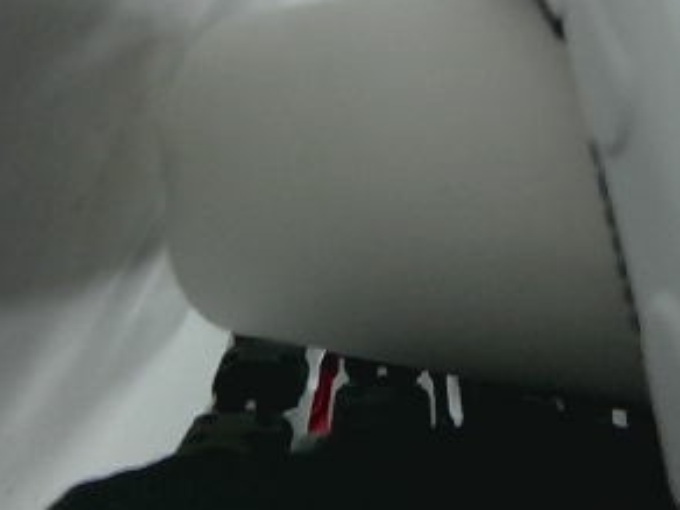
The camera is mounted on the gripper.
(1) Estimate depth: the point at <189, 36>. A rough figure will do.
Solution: 20 centimetres
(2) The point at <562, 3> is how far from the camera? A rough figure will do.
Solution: 10 centimetres
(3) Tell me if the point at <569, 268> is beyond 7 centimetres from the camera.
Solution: yes
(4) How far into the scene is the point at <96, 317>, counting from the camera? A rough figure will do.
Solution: 22 centimetres
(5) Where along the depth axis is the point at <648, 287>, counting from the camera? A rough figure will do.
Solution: 9 centimetres
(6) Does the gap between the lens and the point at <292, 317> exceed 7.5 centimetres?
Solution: yes
